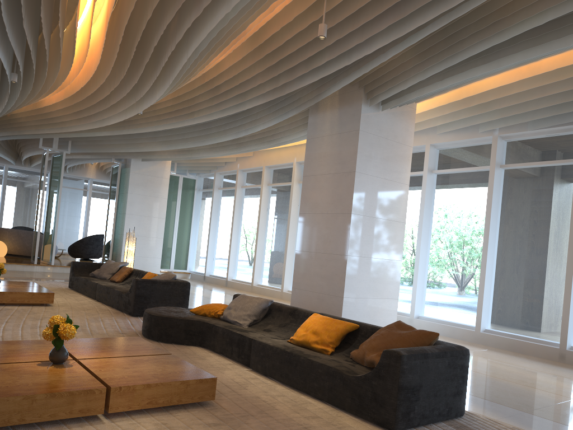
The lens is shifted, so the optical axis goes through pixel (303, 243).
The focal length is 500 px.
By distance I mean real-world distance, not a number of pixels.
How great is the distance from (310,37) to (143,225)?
10.7 meters

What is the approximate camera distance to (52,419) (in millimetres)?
3026

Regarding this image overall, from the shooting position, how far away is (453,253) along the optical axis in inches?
355

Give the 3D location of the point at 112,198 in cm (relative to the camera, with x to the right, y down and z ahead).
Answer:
(-593, -140, 1537)

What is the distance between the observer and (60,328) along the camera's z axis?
359 centimetres

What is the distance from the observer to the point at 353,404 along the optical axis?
12.5 ft

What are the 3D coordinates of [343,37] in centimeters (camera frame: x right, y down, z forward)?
(47, -239, 577)

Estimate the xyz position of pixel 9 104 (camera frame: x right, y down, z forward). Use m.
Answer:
(-6.09, -2.88, 10.27)

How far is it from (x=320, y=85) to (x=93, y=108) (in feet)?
18.1

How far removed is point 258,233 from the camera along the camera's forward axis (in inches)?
536

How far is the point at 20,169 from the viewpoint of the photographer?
19764 millimetres

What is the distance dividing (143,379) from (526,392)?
12.8ft

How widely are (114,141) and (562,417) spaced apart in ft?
40.9

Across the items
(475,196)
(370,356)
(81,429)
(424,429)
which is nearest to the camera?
(81,429)

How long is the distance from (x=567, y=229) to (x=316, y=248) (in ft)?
12.5

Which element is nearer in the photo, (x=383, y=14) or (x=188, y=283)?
(x=383, y=14)

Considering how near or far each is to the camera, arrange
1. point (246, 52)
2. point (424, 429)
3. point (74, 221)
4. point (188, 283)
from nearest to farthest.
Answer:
point (424, 429) → point (246, 52) → point (188, 283) → point (74, 221)

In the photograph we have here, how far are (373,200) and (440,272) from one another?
2.47m

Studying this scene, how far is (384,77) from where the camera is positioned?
6831mm

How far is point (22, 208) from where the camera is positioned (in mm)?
19842

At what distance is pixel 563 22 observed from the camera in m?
4.85

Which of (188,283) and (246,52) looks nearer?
(246,52)

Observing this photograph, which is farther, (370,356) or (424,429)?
(370,356)
